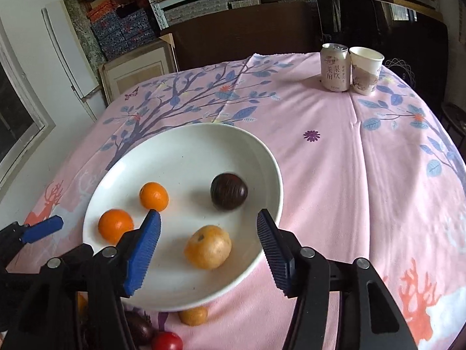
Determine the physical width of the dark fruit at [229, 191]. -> 4.1 centimeters
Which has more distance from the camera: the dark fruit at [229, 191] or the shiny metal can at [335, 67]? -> the shiny metal can
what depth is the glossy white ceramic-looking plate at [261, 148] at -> 23.0 centimeters
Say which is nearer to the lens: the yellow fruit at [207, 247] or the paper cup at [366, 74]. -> the yellow fruit
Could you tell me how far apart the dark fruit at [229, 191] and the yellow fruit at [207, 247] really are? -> 6.9 centimeters
